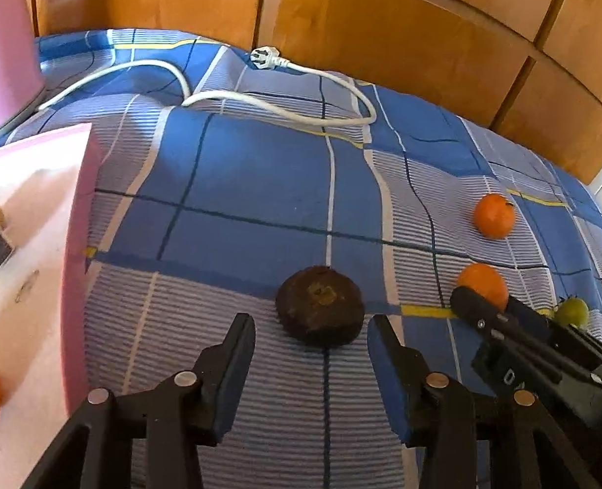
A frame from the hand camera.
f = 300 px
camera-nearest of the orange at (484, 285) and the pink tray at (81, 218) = pink tray
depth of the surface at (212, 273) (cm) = 15.7
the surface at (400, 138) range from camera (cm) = 28.1
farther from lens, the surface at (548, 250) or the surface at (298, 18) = surface at (298, 18)
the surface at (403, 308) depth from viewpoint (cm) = 16.9
